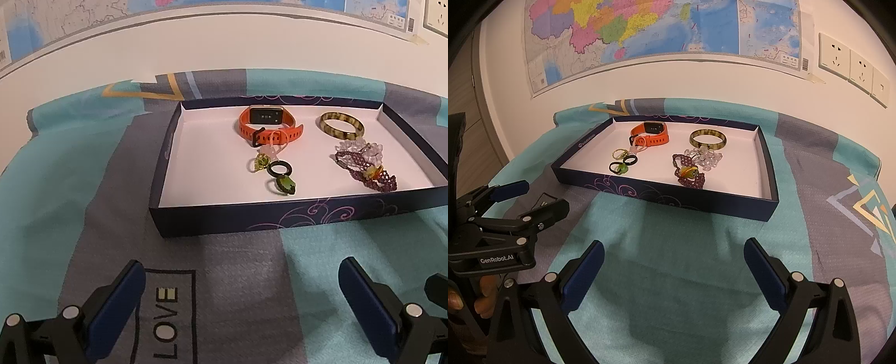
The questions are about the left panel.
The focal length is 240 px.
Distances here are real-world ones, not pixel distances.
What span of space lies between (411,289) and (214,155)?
8.53 inches

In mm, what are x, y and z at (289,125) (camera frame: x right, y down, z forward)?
(78, -69, 275)

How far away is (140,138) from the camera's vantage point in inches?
11.18

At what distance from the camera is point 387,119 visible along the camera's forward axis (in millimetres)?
282

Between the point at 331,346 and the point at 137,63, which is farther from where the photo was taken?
the point at 137,63

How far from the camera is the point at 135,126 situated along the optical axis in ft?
1.013

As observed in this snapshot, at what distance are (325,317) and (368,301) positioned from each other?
6.6cm

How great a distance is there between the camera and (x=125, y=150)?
26.6 cm

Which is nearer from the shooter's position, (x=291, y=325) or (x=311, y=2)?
(x=291, y=325)

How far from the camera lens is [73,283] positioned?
0.468 ft

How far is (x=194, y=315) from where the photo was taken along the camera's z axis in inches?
5.09

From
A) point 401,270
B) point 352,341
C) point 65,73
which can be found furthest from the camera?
point 65,73

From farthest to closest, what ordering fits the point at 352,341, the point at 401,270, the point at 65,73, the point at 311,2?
1. the point at 65,73
2. the point at 311,2
3. the point at 401,270
4. the point at 352,341

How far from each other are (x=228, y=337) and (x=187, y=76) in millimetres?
347

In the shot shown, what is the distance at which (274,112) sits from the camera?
0.277 meters

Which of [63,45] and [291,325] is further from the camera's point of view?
[63,45]

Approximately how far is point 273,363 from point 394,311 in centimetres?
8.1

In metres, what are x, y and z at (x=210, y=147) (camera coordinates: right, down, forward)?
(-0.015, -0.036, 0.256)

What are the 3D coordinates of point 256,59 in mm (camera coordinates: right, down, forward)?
(48, -195, 343)

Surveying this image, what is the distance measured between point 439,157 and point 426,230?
0.101m

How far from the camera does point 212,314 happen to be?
0.424 feet

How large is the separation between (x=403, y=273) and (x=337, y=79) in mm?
325

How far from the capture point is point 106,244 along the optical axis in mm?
170
